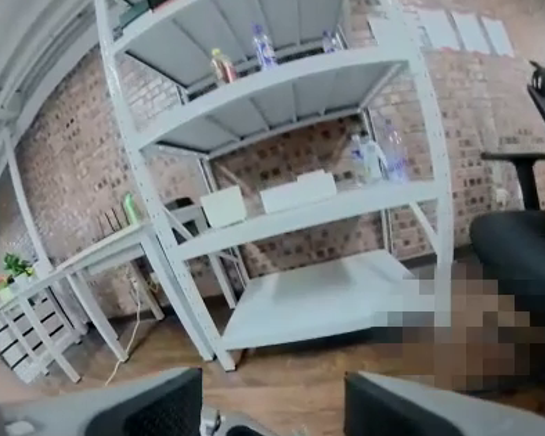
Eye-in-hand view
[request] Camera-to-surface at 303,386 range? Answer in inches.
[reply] About 23.5 inches
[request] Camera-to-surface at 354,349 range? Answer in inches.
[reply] About 27.9 inches
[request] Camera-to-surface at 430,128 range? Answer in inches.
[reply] About 21.0 inches
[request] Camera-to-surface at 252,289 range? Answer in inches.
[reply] About 44.9 inches
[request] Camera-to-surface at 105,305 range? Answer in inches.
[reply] About 62.7 inches
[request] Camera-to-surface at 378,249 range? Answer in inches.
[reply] About 47.0 inches
